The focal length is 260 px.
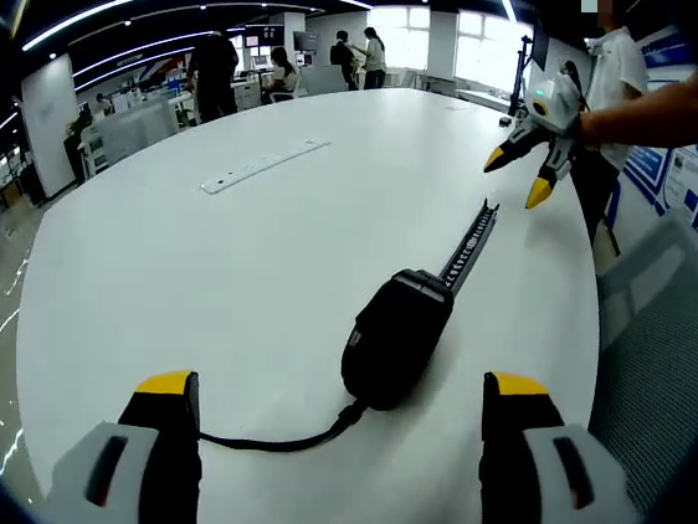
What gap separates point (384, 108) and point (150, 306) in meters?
1.01

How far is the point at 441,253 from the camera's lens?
28.2 centimetres

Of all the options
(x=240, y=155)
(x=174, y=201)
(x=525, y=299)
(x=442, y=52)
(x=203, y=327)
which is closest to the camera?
(x=203, y=327)

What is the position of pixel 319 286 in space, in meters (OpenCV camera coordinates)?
(-0.027, 0.023, 0.244)

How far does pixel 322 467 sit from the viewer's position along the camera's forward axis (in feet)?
0.43

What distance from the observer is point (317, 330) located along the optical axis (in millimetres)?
209

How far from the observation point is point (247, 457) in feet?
0.43

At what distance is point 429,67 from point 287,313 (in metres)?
6.42

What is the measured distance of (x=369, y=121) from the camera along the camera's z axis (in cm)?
72.0

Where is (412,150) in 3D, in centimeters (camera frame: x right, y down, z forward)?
(14.0, -24.5, 52.8)

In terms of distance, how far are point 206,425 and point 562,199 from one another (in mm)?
702

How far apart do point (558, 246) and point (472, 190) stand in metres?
0.18

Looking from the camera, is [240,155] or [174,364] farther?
[240,155]

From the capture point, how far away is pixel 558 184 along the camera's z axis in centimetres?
49.9

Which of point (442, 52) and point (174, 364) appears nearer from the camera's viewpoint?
point (174, 364)

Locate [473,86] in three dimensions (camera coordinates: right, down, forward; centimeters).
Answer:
(263.6, -371.8, 416.1)

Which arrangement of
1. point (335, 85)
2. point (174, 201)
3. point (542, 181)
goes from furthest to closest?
1. point (335, 85)
2. point (174, 201)
3. point (542, 181)

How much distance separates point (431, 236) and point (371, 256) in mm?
84

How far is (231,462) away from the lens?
125mm

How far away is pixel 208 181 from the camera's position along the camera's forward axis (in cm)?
40.5

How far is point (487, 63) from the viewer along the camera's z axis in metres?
3.70

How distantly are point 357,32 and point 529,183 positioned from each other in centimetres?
646.1

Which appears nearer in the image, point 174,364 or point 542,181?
point 174,364
